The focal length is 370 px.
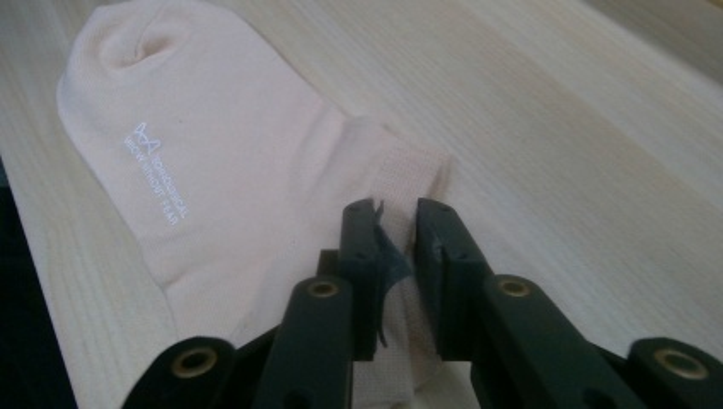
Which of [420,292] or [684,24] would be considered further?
[684,24]

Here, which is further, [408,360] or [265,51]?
[265,51]

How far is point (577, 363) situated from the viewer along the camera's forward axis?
47mm

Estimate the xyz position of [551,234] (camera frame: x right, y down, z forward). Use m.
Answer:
(0.059, 0.009, 0.115)

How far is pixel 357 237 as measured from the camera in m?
0.079

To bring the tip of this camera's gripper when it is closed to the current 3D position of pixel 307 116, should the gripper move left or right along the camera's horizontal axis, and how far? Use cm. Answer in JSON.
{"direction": "left", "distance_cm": 2.9}

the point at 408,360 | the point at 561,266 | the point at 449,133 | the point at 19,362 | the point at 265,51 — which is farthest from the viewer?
the point at 19,362

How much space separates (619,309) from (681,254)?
0.084 feet

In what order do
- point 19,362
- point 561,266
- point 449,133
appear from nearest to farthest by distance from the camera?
point 561,266 → point 449,133 → point 19,362

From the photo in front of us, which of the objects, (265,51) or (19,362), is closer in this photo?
(265,51)

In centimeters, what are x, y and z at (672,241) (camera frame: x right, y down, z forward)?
(9.3, 1.1, 11.0)

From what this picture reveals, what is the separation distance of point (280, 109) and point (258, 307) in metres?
0.075

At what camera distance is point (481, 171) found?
125 millimetres

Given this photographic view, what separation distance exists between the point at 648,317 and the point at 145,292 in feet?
0.508

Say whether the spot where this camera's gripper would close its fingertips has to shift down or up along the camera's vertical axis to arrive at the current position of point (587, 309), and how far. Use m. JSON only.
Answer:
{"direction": "down", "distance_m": 0.024}

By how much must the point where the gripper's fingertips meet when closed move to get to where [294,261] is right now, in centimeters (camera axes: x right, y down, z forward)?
(-3.0, 1.2, 0.5)

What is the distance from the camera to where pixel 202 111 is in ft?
0.488

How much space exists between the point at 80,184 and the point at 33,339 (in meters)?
0.111

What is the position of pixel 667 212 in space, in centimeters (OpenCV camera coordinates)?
(9.4, 0.2, 11.3)

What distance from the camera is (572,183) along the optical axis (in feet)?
0.394

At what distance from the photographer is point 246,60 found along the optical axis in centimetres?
15.6

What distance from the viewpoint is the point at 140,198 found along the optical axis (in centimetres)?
13.8

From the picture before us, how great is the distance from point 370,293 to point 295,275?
48 mm

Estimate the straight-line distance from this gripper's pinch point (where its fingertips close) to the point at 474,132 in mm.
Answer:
49

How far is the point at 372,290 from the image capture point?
0.069 meters

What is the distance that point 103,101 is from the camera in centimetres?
15.7

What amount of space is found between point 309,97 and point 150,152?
0.066 m
